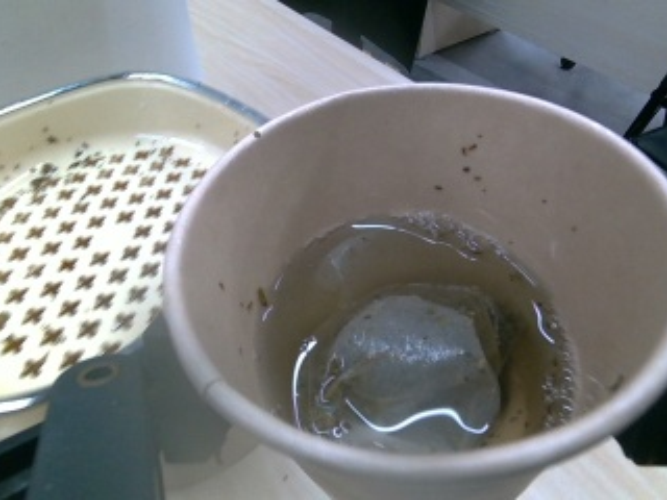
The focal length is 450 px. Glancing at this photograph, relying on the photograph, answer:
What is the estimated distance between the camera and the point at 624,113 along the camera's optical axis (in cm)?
164.0

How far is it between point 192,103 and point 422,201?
0.433 feet

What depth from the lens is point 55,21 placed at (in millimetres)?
225

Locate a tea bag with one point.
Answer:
(417, 369)

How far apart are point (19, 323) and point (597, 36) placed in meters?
1.62

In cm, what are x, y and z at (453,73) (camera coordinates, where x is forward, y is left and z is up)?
(185.1, -50.0, 73.3)

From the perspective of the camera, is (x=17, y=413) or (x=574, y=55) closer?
(x=17, y=413)

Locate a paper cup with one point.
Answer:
(436,286)

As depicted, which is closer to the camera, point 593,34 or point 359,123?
point 359,123

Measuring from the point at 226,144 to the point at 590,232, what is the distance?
165 millimetres

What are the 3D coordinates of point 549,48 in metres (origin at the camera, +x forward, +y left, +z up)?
(1.467, -0.724, 0.675)

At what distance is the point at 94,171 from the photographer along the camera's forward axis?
0.21 m

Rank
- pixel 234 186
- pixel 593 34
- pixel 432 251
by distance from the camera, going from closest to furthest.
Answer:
pixel 234 186, pixel 432 251, pixel 593 34

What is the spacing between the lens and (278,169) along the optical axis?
10.3 cm

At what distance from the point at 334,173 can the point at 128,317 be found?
0.302 feet

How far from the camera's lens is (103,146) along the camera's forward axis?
8.73 inches

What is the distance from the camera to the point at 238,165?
93 mm

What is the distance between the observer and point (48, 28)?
0.738 feet

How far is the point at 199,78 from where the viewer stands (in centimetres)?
32.2
